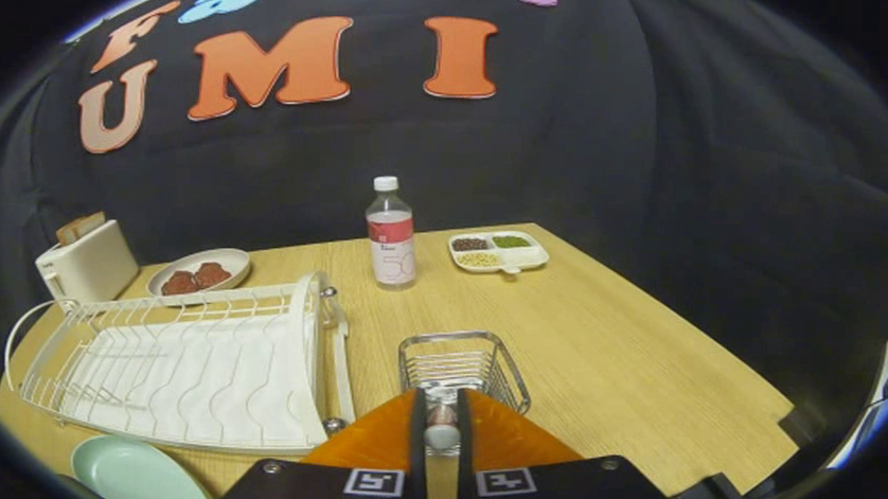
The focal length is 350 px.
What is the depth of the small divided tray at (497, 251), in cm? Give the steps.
True size ≈ 16.4 cm
Opposite edges: (449, 252), (547, 252)
Size in pixels = 547 - 449 = 98 px
Depth = focal length · true size / size in pixels = 350 · 16.4 / 98 = 58.6 cm
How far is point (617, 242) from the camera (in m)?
0.855
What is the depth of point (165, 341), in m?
0.356
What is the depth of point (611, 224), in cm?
82.6
